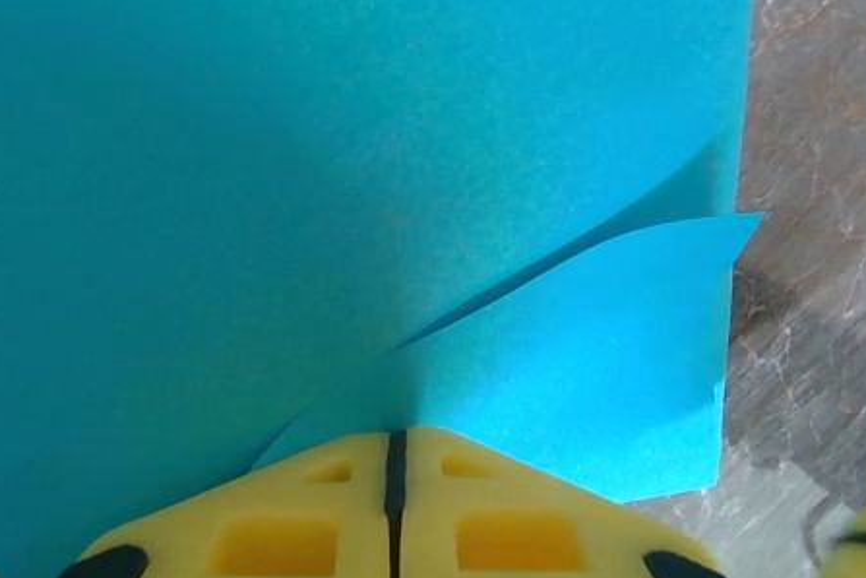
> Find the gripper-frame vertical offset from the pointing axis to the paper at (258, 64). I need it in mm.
up by 54
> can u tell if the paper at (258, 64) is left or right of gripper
left
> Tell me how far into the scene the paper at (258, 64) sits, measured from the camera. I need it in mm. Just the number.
60
